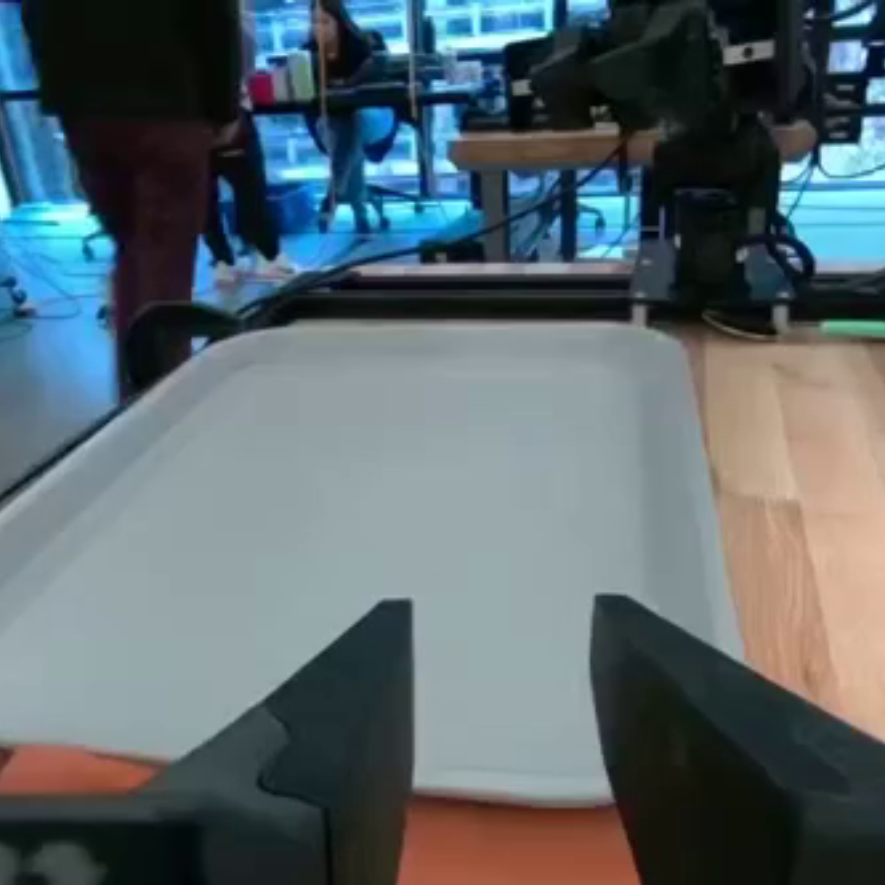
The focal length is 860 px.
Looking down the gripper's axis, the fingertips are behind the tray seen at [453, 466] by 37.0 cm.
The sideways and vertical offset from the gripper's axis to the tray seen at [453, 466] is 0.1 cm to the right and 10.1 cm down.
